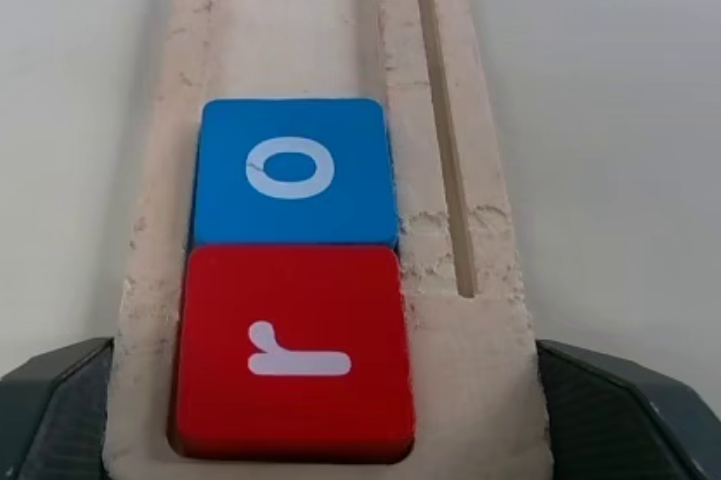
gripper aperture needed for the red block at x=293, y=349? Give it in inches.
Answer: Probably around 1.2 in.
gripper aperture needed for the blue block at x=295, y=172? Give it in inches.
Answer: Probably around 1.2 in.
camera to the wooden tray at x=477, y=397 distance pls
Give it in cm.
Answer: Depth: 9.3 cm.
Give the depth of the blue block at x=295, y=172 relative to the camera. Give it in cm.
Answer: About 10.7 cm.
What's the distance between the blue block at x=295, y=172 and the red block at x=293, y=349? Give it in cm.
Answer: 3.1 cm
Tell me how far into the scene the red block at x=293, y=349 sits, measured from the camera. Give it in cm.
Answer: 9.1 cm, roughly.
